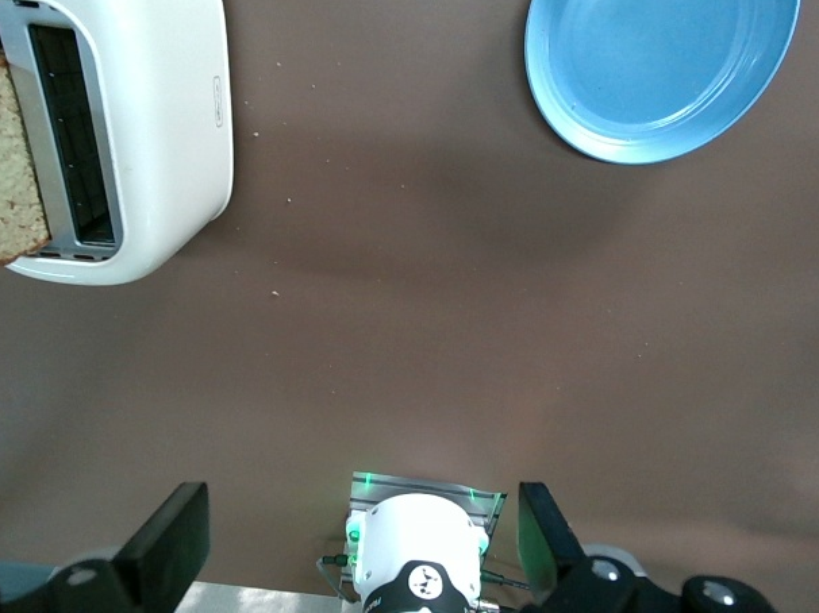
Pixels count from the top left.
- Counting pixel columns from the left edge, does the blue plate located at (652, 58) come before the middle column?
= no
- Suppose the toaster gets flicked horizontally so it leaves the picture as soon as possible. Does it go left or right?
= left
